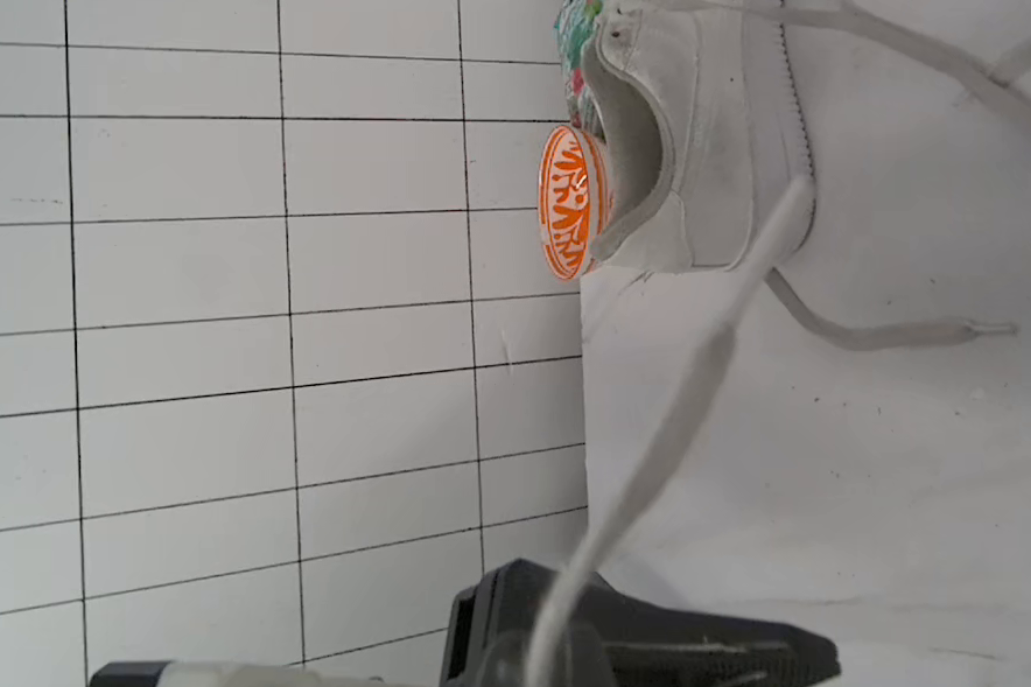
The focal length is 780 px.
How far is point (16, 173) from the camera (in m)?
0.635
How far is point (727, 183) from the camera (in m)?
0.405
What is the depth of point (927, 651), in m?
0.359
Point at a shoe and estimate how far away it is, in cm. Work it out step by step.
Pixel: (686, 72)
Opposite edges: (598, 17), (780, 8)
Span in the image = √((780 − 598)² + (17 − 8)²) = 182 px
Actual span ≈ 9.3 cm
Distance from the camera = focal length × actual span ÷ span in the image = 780 × 9.3 ÷ 182 = 39.9 cm
